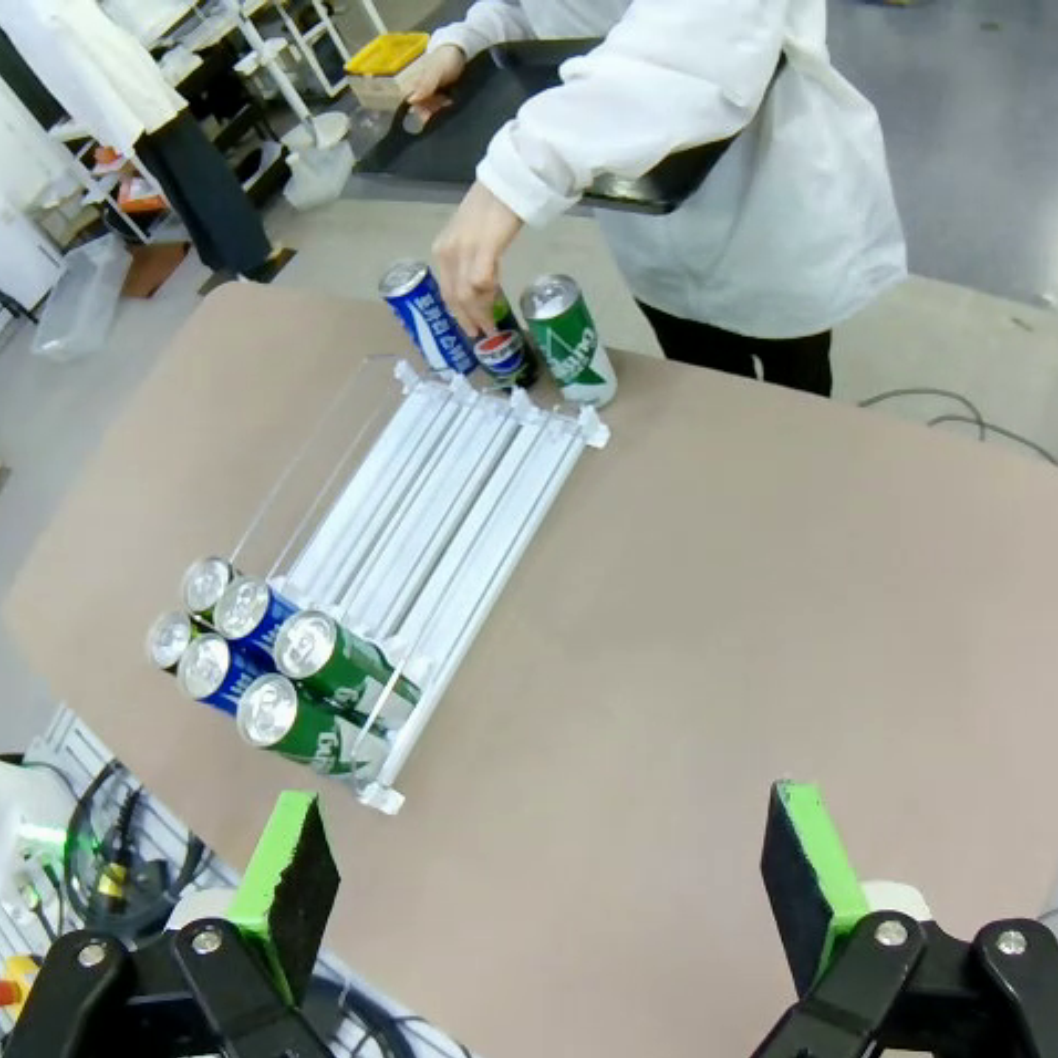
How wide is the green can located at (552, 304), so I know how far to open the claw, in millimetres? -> 49 mm
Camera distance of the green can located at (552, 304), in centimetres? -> 63.3 cm
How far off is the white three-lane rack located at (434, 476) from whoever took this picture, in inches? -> 29.4 in
